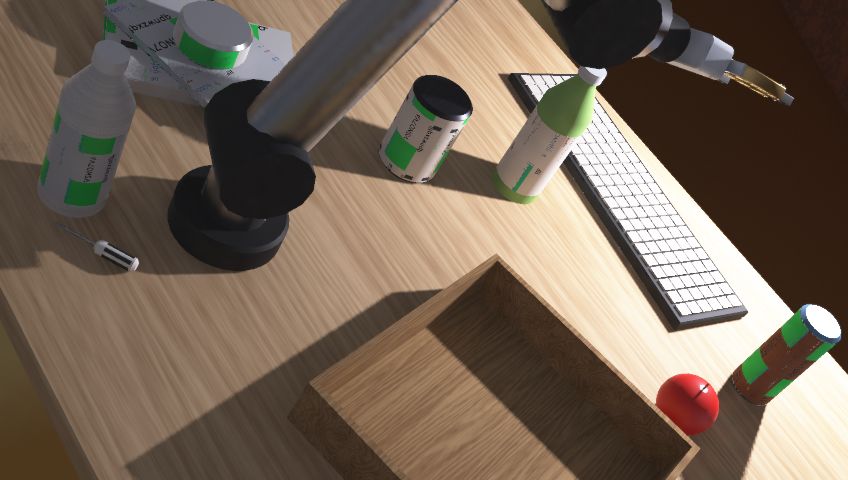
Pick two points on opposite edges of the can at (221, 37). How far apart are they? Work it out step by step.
Physical span ~ 8.2 cm
Edge pixels: (176, 22), (249, 47)
Apparent span = sqrt((249 - 176)**2 + (47 - 22)**2) = 77 px
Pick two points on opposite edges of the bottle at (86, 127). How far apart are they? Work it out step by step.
Physical span ~ 6.3 cm
Edge pixels: (54, 117), (125, 139)
Apparent span = sqrt((125 - 54)**2 + (139 - 117)**2) = 74 px
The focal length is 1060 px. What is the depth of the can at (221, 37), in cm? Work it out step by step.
Depth = focal length * physical span / apparent span = 1060 * 8.2 / 77 = 112.9 cm
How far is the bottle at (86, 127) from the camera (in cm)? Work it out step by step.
Depth = focal length * physical span / apparent span = 1060 * 6.3 / 74 = 90.2 cm
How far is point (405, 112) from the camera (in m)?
1.192
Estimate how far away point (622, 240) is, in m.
1.322
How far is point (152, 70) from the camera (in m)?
1.155
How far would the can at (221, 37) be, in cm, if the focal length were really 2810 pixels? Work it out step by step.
Depth = focal length * physical span / apparent span = 2810 * 8.2 / 77 = 299.2 cm
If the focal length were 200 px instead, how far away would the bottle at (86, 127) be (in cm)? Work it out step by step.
Depth = focal length * physical span / apparent span = 200 * 6.3 / 74 = 17.0 cm
